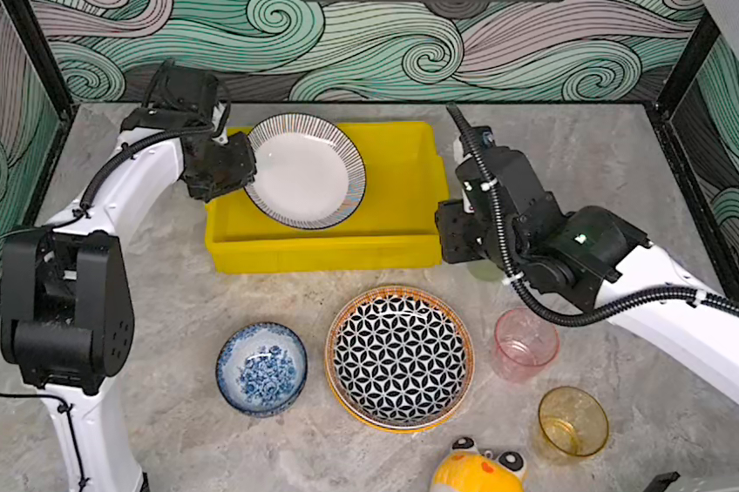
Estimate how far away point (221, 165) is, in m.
0.831
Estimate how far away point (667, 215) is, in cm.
106.8
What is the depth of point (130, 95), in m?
1.261
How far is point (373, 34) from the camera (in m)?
1.149
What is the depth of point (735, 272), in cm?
105.5
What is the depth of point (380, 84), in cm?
123.9
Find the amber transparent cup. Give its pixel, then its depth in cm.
(572, 425), 83.7 cm
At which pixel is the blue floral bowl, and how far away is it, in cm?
(262, 368), 85.5 cm
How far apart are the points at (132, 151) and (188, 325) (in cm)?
40.2
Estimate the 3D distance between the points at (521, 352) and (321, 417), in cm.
30.2
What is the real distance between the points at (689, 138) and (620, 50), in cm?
22.0
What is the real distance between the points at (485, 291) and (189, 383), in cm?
46.0
